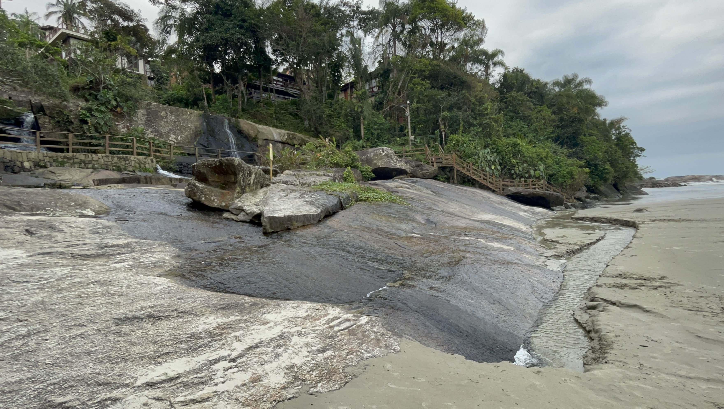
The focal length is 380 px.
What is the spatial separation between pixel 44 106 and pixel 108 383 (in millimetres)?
22036

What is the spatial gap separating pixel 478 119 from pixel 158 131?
959 inches

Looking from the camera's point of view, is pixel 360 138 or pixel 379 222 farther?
pixel 360 138

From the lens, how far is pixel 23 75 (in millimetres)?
17828

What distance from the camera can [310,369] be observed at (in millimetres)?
3105

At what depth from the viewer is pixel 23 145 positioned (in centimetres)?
1655

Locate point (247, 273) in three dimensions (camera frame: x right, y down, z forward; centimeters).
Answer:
(-155, 93, 520)

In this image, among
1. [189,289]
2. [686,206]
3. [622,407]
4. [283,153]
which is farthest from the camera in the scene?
[686,206]

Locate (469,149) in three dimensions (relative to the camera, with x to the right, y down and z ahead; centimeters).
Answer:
(775, -396, 2756)

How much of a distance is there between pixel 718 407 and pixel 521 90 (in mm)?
48696

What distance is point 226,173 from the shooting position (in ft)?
31.8

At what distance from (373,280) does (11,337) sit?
3779mm

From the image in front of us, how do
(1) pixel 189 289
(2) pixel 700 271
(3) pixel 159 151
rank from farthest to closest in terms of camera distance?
(3) pixel 159 151
(2) pixel 700 271
(1) pixel 189 289

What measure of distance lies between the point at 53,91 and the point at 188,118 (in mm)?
7468

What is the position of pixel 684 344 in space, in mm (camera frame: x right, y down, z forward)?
(3187, 1383, 3787)

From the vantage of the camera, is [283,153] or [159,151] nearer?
[283,153]

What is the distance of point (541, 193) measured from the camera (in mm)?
24109

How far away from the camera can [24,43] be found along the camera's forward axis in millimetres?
25125

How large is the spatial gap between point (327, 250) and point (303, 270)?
101 centimetres

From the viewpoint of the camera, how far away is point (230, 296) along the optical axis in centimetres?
431

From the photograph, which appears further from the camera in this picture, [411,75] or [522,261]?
[411,75]

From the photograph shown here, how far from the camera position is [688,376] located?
3.22m

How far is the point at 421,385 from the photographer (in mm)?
3008
